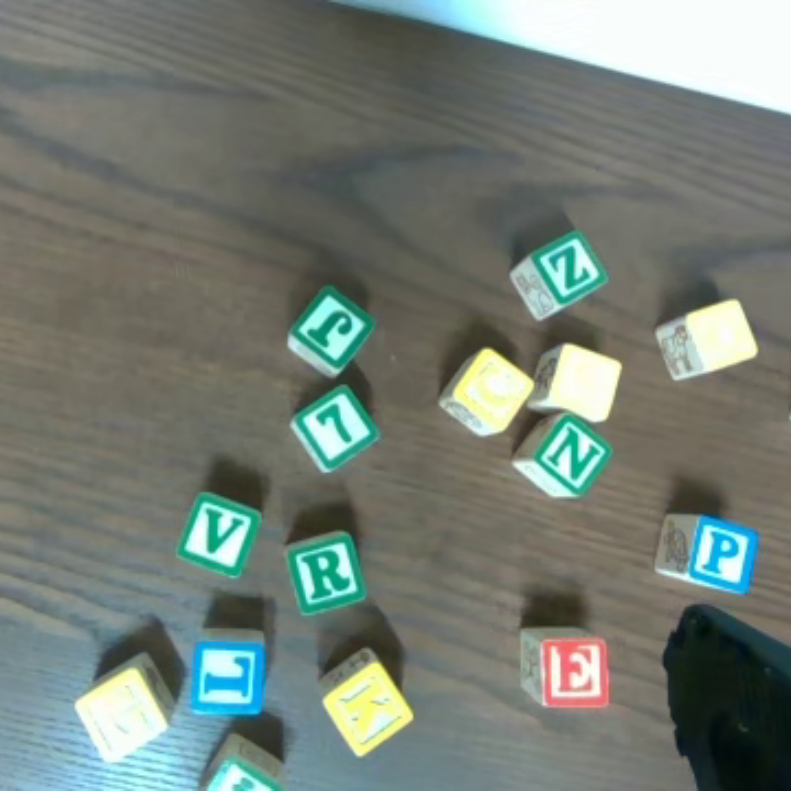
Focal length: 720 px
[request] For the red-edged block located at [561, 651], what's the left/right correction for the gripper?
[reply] Just about 110 mm to the right.
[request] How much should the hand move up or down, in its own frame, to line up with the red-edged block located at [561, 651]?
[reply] Move 173 mm down.
